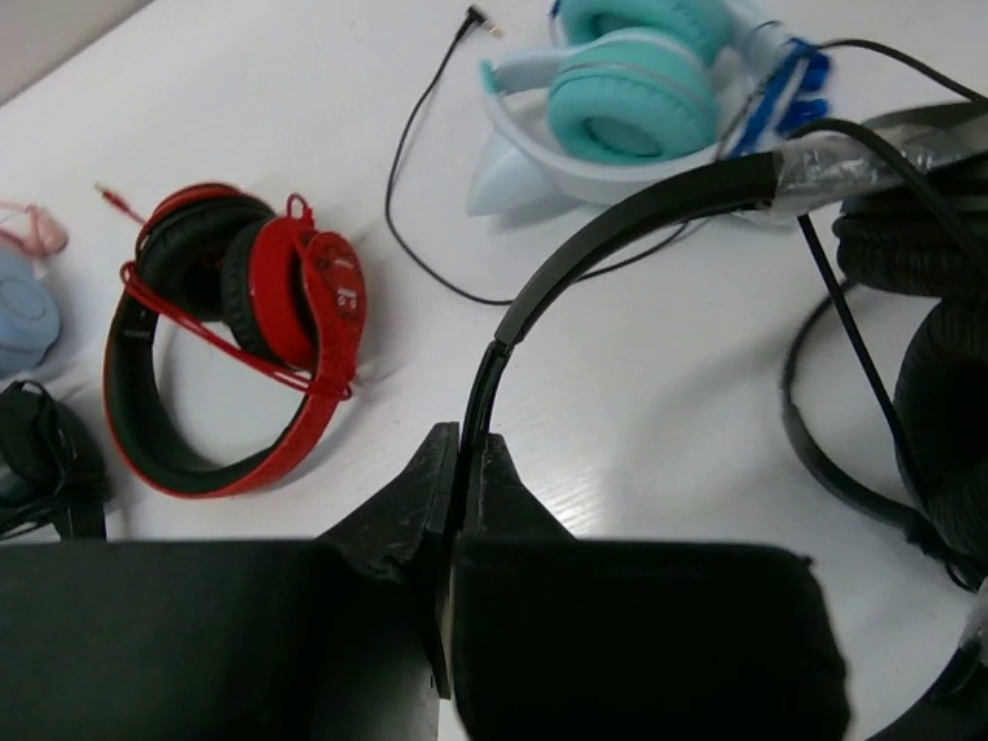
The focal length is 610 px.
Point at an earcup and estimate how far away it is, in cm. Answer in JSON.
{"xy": [629, 101], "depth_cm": 28.3}
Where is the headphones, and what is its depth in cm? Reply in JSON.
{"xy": [235, 263], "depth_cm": 30.9}
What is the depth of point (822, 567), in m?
0.29
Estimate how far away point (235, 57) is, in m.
0.46
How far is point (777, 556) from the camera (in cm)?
3.5
